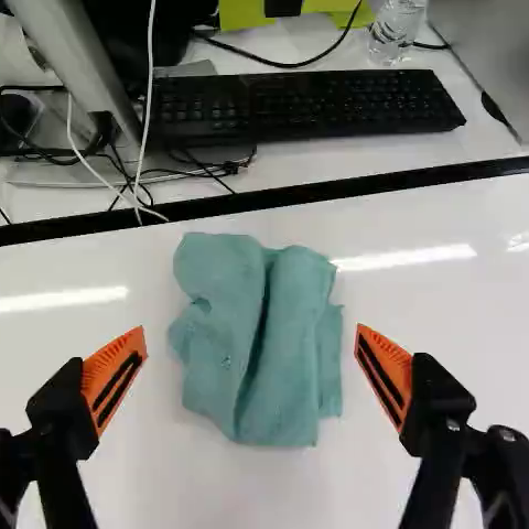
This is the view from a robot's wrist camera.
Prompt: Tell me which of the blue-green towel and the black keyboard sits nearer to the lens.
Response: the blue-green towel

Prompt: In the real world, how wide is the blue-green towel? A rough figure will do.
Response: 0.18 metres

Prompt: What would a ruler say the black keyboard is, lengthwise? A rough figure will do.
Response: 0.42 metres

